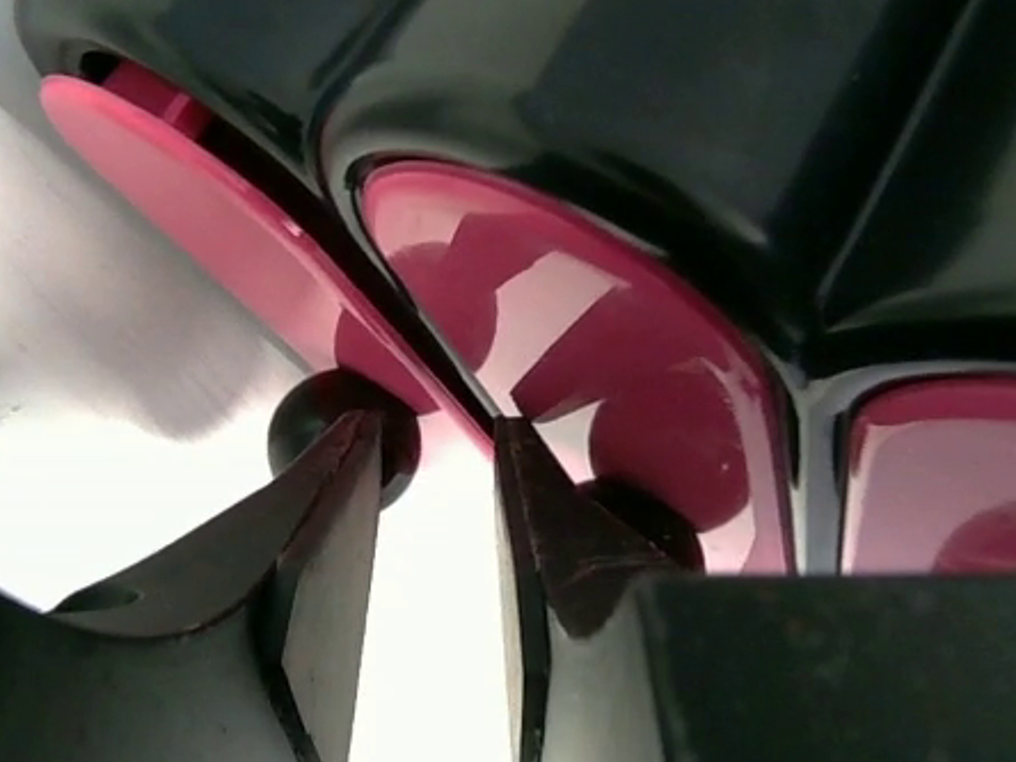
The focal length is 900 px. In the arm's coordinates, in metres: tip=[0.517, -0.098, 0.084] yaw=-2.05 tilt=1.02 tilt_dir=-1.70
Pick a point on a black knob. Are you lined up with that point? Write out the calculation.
Black knob: at (330, 394)
Going straight down, the gripper lands at: (435, 434)
Gap right in the image: about 0.004 m
Gap up in the image: about -0.006 m (measured in the arm's xy plane; from this camera angle, the point appears above the landing spot)
Image right, in the arm's axes = (cos(yaw), sin(yaw)) = (cos(-2.05), sin(-2.05)) = (-0.461, -0.887)
Image up, in the arm's axes = (-sin(yaw), cos(yaw)) = (0.887, -0.461)
Move = gap right * image right + gap up * image up = 0.004 * (-0.461, -0.887) + (-0.006) * (0.887, -0.461) = (-0.007, -0.001) m
Goal = tip + move = (0.517, -0.098) + (-0.007, -0.001) = (0.510, -0.099) m
Length of the move = sqrt((-0.007)^2 + (-0.001)^2) = 0.007 m
Lined up (within 0.02 m)? 0.007 < 0.02, so yes
